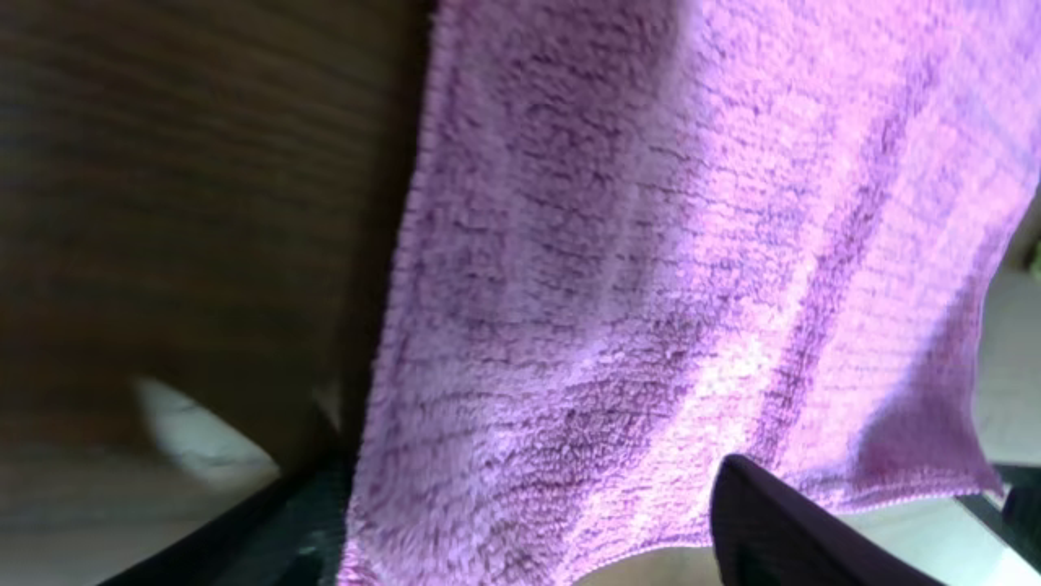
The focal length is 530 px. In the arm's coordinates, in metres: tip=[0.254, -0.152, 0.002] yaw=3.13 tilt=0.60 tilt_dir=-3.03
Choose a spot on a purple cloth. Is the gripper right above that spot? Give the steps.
Purple cloth: at (724, 184)
Going straight down, the gripper lands at: (484, 444)
Gap right in the image: about 0.063 m
Gap up in the image: about 0.045 m
Image right, in the arm's axes = (cos(yaw), sin(yaw)) = (cos(3.13), sin(3.13)) = (-1.000, 0.012)
Image up, in the arm's axes = (-sin(yaw), cos(yaw)) = (-0.012, -1.000)
Move = gap right * image right + gap up * image up = 0.063 * (-1.000, 0.012) + 0.045 * (-0.012, -1.000) = (-0.064, -0.044) m
Target = tip + move = (0.254, -0.152) + (-0.064, -0.044) = (0.190, -0.196) m
Length of the move = sqrt((-0.064)^2 + (-0.044)^2) = 0.078 m
Lined up (within 0.02 m)? 0.078 >= 0.02, so no
